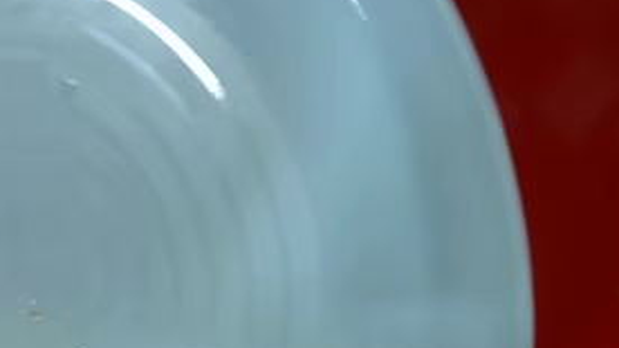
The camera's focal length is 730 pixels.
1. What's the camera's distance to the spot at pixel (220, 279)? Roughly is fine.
5 inches
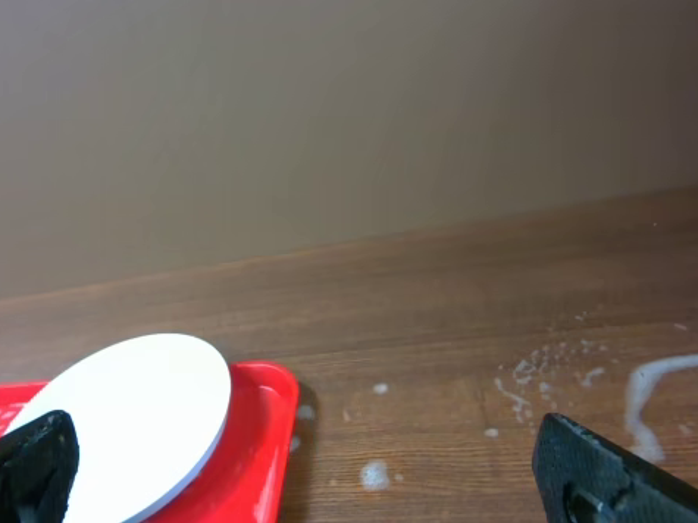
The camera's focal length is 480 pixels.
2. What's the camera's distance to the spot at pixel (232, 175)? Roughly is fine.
23 inches
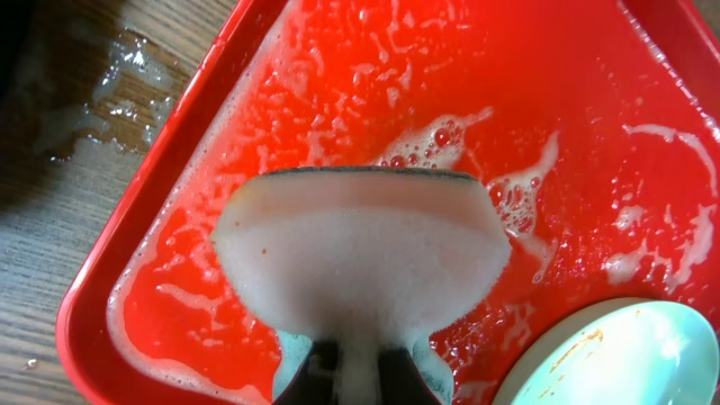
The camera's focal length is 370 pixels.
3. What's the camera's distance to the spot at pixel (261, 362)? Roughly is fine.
7 inches
